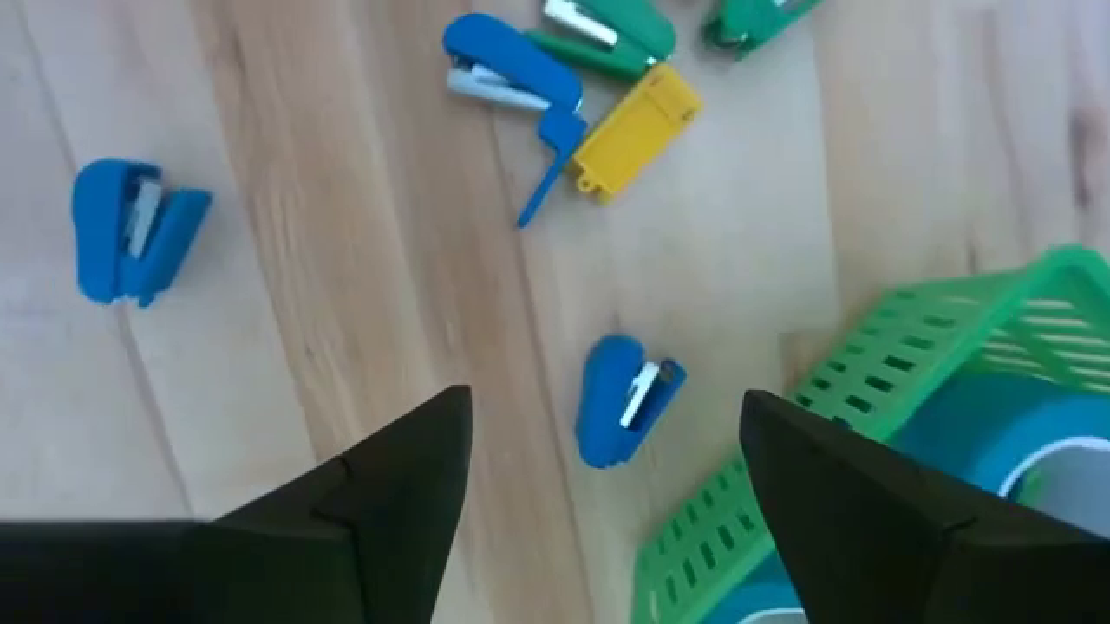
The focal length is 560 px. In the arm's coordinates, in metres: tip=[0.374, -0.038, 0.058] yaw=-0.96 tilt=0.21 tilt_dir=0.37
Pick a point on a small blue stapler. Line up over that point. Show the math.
Small blue stapler: pixel (618, 403)
Where the gripper would land: (578, 339)
Gap right in the image ≈ 0.011 m
Gap up in the image ≈ -0.016 m
Image right, in the arm's axes = (cos(yaw), sin(yaw)) = (cos(-0.96), sin(-0.96)) = (0.574, -0.819)
Image up, in the arm's axes = (-sin(yaw), cos(yaw)) = (0.819, 0.574)
Move = gap right * image right + gap up * image up = 0.011 * (0.574, -0.819) + (-0.016) * (0.819, 0.574) = (-0.007, -0.018) m
New position = tip + move = (0.374, -0.038) + (-0.007, -0.018) = (0.367, -0.056) m
Length of the move = sqrt((-0.007)^2 + (-0.018)^2) = 0.019 m
Lined up already (within 0.02 m)? 0.019 < 0.02, so yes
